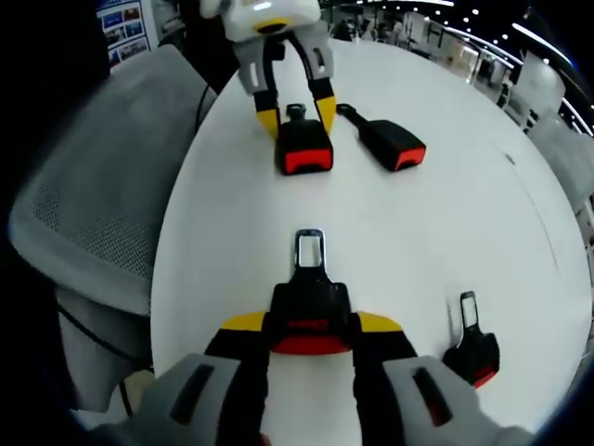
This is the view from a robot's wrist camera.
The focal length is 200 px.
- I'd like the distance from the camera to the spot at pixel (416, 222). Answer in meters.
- 0.161 meters.
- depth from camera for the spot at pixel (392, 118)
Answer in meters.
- 0.251 meters.
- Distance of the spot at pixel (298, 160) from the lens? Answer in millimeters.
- 174 millimeters.
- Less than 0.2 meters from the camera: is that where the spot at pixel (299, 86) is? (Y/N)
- N.
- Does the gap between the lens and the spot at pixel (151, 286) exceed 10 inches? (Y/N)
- N.
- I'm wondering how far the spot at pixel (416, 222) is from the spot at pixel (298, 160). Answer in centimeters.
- 12.4 centimeters.
